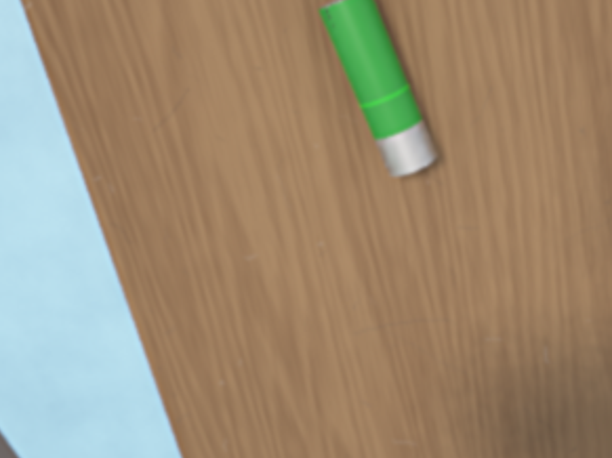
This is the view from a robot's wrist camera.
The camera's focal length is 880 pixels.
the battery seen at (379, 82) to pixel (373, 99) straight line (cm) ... 0.7
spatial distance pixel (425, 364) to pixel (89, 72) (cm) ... 18.9
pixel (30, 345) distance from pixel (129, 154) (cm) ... 10.8
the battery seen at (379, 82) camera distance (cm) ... 33.5
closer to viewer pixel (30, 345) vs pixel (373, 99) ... pixel (373, 99)
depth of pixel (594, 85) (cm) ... 34.3
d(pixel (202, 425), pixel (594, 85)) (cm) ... 23.7
